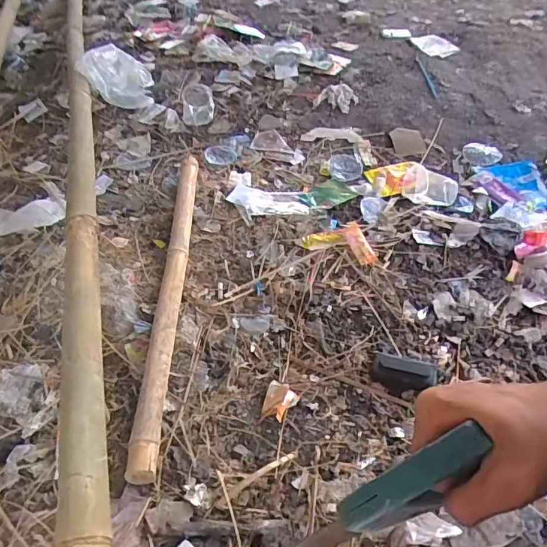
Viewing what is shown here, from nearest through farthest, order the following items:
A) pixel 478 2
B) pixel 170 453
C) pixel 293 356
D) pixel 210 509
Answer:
1. pixel 210 509
2. pixel 170 453
3. pixel 293 356
4. pixel 478 2

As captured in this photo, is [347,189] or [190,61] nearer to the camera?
[347,189]

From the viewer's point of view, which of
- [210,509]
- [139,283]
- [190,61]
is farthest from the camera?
[190,61]

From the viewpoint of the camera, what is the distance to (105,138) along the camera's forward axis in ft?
4.095

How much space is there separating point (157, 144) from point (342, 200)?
53.3cm

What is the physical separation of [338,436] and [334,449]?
2.3 centimetres

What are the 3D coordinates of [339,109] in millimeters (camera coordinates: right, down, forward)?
(185, -461, 1277)

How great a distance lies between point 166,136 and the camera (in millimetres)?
1239

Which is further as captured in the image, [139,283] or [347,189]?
[347,189]

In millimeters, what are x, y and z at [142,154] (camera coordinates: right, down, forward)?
(-346, -313, 1201)

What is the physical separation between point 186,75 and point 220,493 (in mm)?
1231

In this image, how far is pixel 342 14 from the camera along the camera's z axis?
165.3 cm

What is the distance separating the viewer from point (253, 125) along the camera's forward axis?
1.275 meters

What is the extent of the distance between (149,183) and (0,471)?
69.6 centimetres

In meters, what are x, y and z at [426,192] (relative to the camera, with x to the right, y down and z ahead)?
(0.347, -0.184, 1.034)

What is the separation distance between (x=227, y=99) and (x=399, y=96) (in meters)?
0.499

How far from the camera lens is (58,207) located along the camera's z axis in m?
1.044

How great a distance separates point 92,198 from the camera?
0.920 meters

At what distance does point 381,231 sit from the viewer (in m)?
0.958

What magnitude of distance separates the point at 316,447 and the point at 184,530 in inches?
8.40

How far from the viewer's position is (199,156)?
1.181 metres

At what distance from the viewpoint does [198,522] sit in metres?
0.583

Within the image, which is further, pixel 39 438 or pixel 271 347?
pixel 271 347
